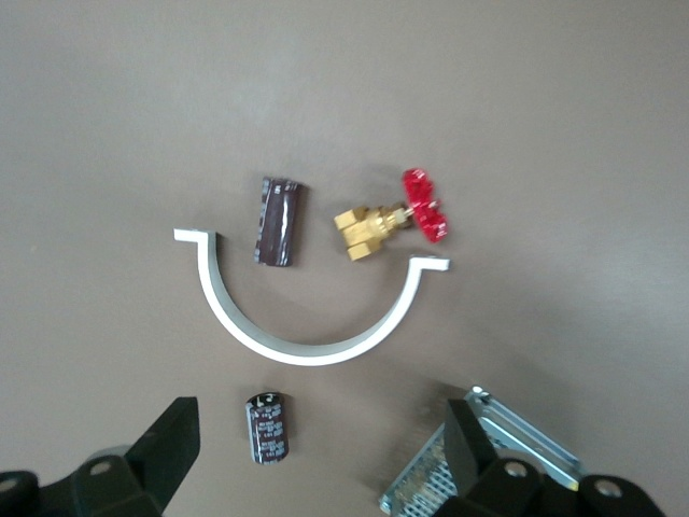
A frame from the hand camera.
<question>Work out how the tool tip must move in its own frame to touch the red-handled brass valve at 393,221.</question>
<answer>4.1 centimetres to the right, 8.0 centimetres up and 12.9 centimetres forward.</answer>
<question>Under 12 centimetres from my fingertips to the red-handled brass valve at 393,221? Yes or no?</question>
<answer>No.</answer>
